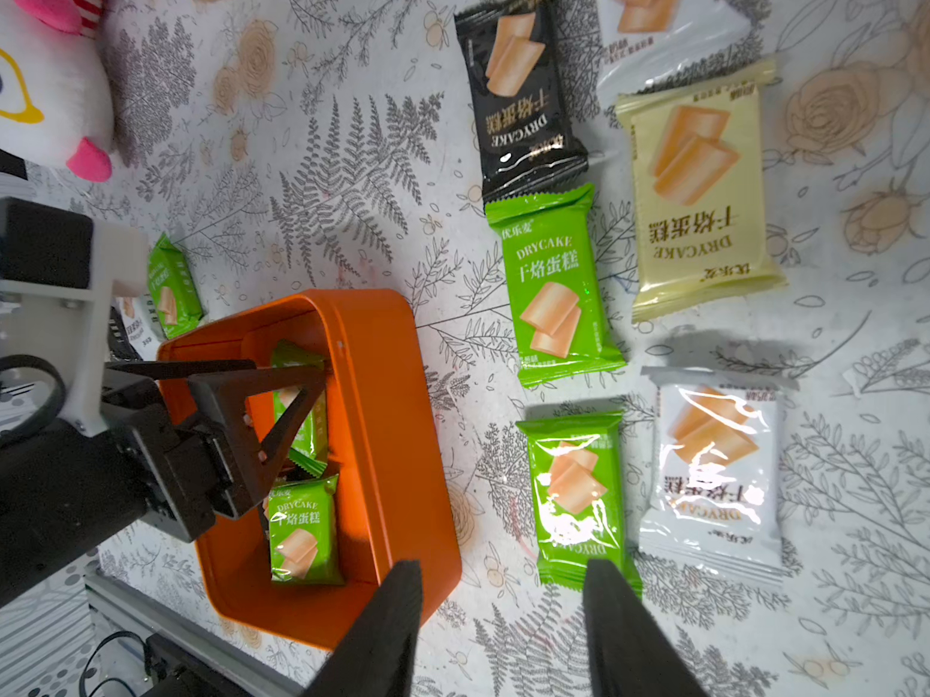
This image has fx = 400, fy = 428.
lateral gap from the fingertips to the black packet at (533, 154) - right by 1.2 centimetres
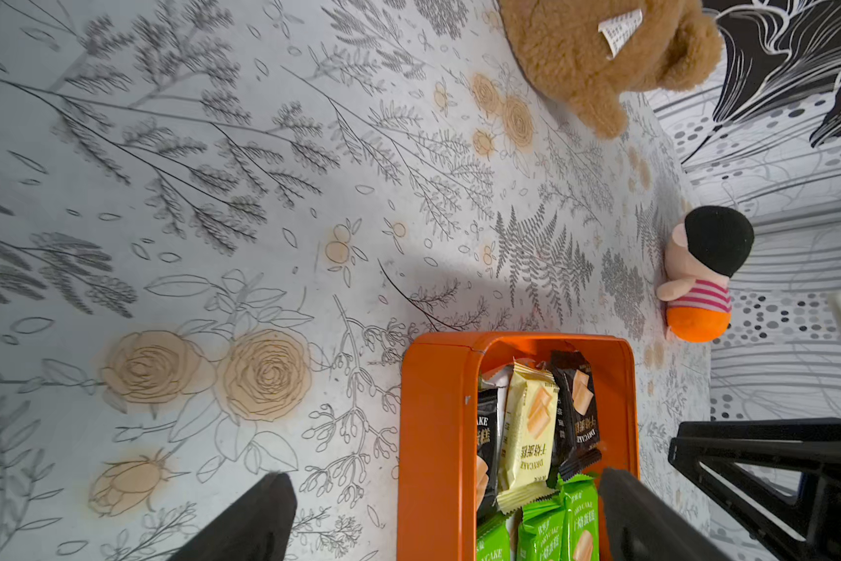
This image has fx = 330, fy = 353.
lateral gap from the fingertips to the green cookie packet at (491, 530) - right by 3.1 centimetres
